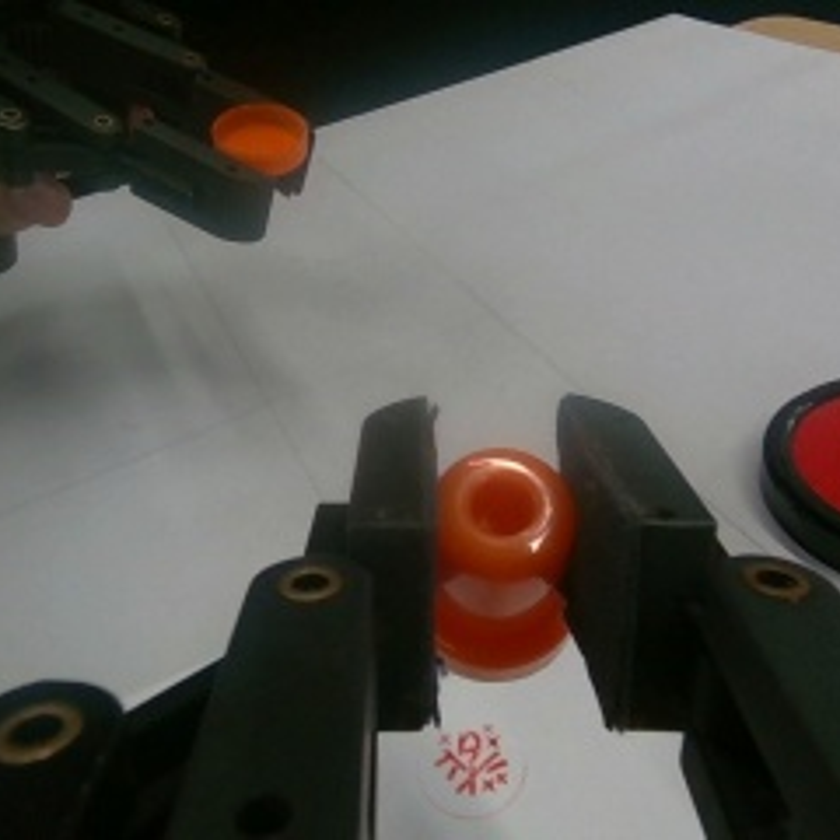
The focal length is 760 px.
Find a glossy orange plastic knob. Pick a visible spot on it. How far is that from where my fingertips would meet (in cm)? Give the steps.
Where the fingertips would meet: pixel (489, 463), depth: about 11.2 cm
Glossy orange plastic knob: pixel (505, 533), depth: about 8.3 cm
Ahead = object depth - fingertip depth = 8.3 - 11.2 = -2.9 cm
Right of the fingertips: about 0.0 cm
Down from the fingertips: about 0.6 cm
Distance = sqrt(ahead^2 + right^2 + down^2) = sqrt((-2.9)^2 + 0.0^2 + 0.6^2) = 3.0 cm
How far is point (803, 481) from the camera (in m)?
0.19
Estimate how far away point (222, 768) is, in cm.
4.8
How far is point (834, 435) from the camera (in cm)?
20.5
